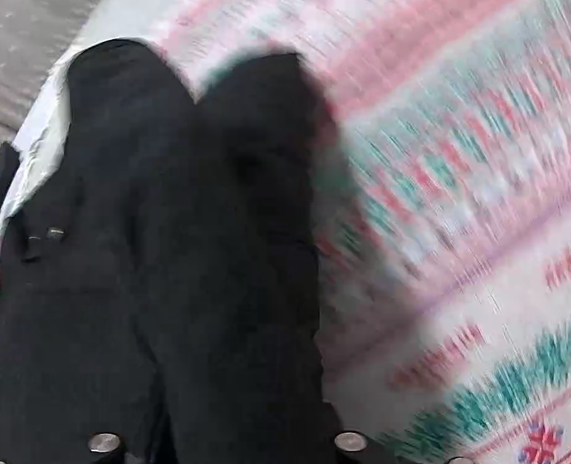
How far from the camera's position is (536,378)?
99 millimetres

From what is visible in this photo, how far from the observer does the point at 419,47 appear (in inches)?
7.27

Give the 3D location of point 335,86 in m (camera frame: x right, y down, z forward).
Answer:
(0.031, -0.084, 0.209)

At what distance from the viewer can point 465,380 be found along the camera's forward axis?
0.113m

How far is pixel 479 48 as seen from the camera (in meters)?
0.161

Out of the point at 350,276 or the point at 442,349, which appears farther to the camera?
the point at 350,276

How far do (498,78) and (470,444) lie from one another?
0.154 metres

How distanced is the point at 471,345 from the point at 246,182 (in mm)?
107

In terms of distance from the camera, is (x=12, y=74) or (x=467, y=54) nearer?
(x=467, y=54)

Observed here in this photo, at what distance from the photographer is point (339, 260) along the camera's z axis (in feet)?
0.534

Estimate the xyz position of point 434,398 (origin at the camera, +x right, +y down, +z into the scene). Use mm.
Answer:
(54, 56, 117)

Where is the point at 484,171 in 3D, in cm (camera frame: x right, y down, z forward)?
(8.1, -2.6, 13.9)

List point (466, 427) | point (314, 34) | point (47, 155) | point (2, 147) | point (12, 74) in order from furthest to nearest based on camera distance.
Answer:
point (12, 74) > point (2, 147) > point (47, 155) > point (314, 34) > point (466, 427)

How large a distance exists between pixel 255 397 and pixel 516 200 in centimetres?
11.7

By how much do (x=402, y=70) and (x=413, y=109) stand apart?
3.0 centimetres

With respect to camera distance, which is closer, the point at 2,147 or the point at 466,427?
the point at 466,427

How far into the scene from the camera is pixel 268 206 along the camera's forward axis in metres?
0.150

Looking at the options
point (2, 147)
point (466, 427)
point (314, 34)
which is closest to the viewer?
point (466, 427)

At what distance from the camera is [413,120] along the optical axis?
0.555ft

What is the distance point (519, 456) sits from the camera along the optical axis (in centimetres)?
9.1

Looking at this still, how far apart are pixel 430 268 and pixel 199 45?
1.094ft

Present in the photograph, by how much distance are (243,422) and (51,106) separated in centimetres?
105.0

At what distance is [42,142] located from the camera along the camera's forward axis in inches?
28.29
